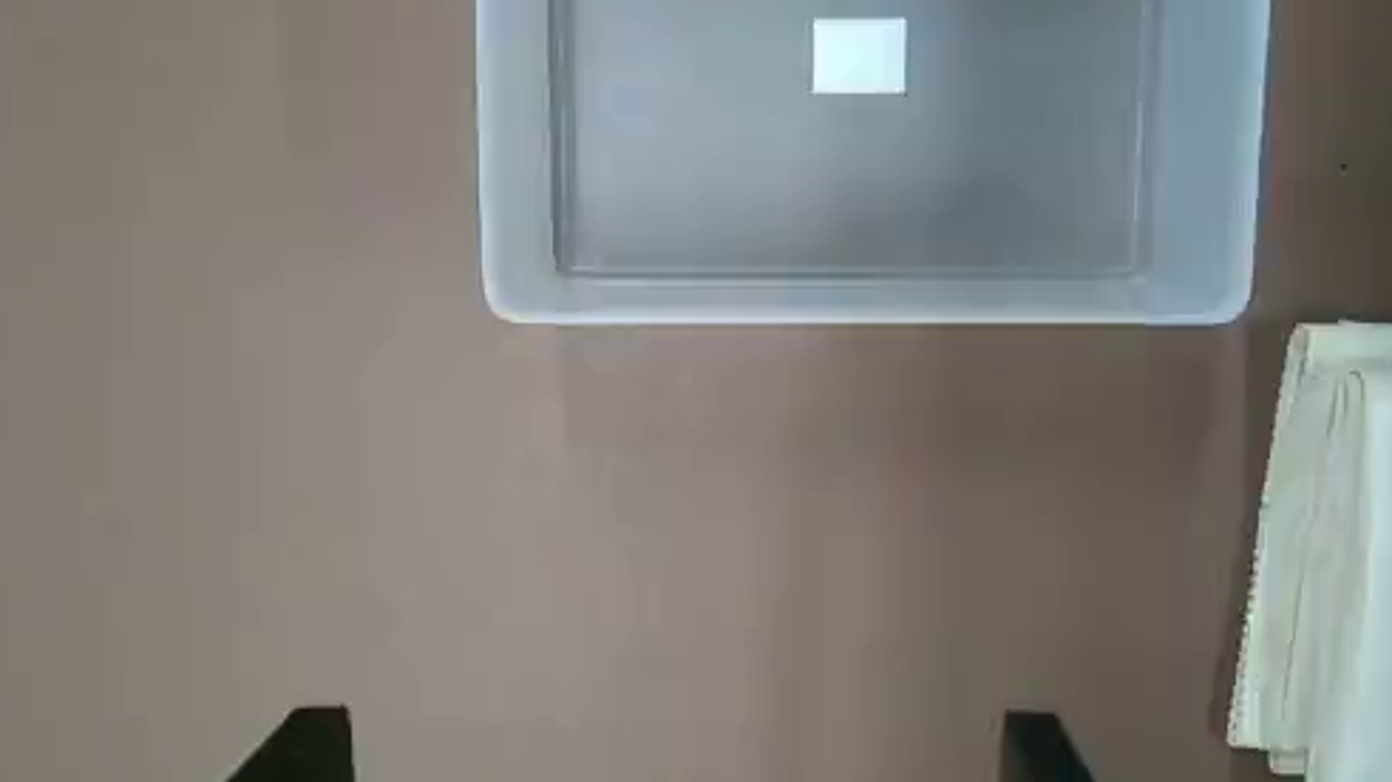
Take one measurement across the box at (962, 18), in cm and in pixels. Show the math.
Physical span ~ 32.5 cm
Opposite edges: (477, 18), (1268, 18)
Apparent span = 1268 - 477 = 791 px
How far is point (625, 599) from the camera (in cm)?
58.8
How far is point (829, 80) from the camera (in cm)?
54.9
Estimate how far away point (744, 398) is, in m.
0.571
